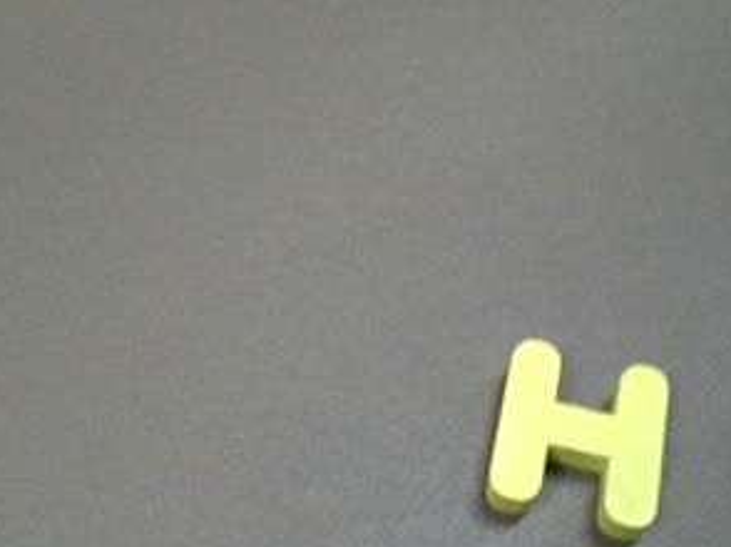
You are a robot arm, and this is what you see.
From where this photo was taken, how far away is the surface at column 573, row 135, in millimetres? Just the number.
215
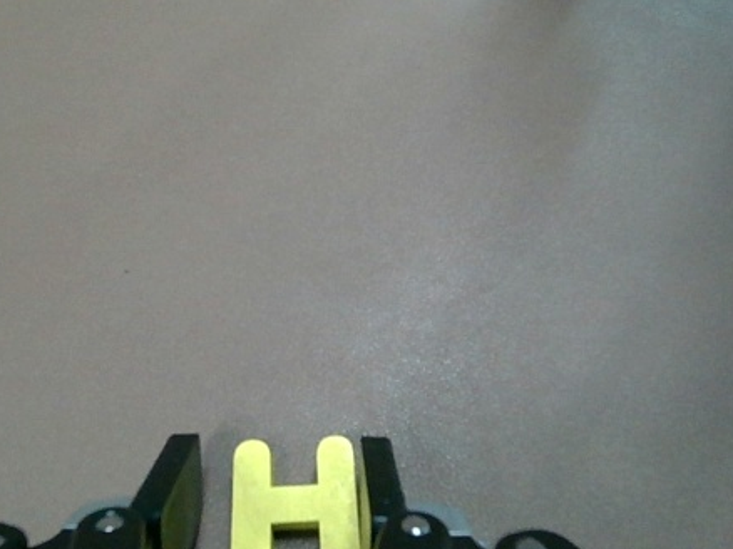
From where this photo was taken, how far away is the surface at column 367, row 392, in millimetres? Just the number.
177
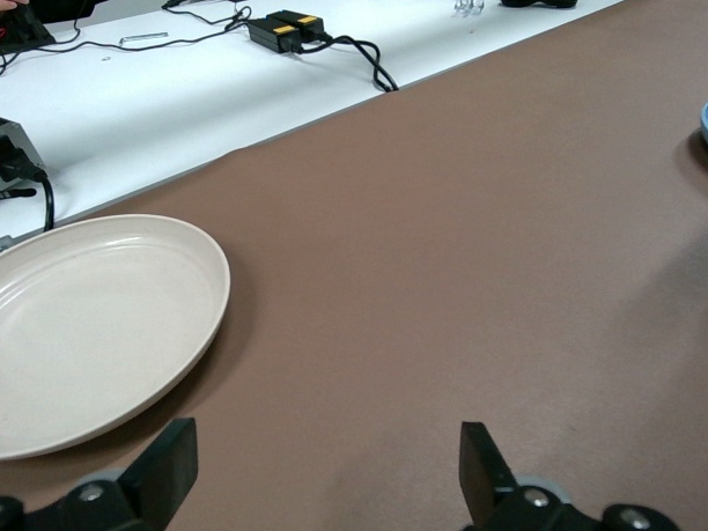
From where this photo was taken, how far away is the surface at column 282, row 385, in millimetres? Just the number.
268
